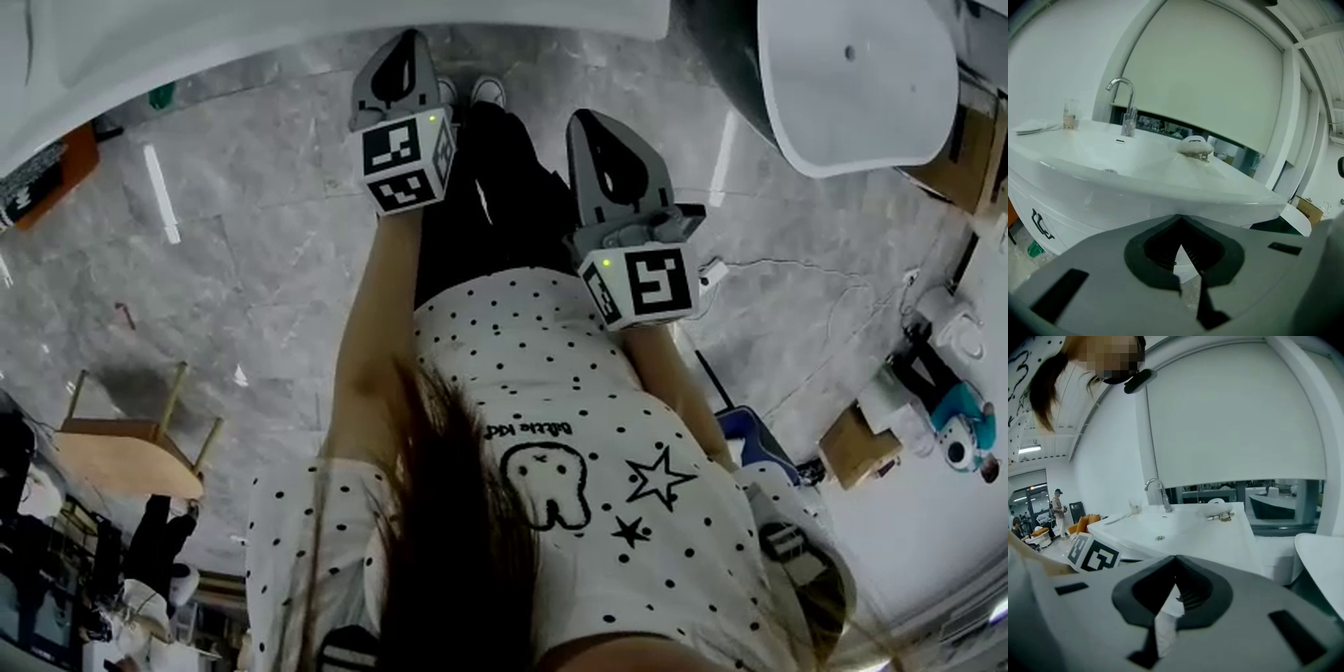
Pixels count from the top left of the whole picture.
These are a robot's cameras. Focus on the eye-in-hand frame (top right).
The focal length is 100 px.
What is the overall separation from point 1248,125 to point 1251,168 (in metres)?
0.826

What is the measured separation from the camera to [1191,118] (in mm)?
680

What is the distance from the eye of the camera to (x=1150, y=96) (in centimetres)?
59.0

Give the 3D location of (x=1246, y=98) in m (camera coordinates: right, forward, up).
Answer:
(0.617, 0.644, 0.612)

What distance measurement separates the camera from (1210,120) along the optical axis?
69.9cm

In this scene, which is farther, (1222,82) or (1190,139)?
(1222,82)

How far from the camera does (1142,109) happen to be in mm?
622

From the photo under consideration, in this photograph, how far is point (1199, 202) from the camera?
10.9 cm

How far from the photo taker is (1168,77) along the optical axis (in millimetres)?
548

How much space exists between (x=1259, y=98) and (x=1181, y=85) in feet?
2.532

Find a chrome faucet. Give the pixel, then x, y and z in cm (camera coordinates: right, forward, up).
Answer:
[1129, 123], at (-21.3, 40.1, 20.2)

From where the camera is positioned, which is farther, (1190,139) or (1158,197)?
(1190,139)

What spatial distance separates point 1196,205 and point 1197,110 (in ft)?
2.427

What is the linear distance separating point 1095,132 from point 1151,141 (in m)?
0.299

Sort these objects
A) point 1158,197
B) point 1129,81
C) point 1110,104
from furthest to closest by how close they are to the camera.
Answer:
point 1110,104
point 1129,81
point 1158,197

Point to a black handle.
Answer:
[1041,225]

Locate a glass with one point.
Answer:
(1069, 114)

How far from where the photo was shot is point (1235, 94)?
2.055 ft

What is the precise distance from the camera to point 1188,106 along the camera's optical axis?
64.6cm

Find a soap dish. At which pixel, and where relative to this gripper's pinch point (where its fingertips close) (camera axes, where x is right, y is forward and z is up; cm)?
(1195, 146), offset (7.7, 33.0, 15.3)

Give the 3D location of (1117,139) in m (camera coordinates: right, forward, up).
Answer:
(-0.270, 0.413, 0.129)
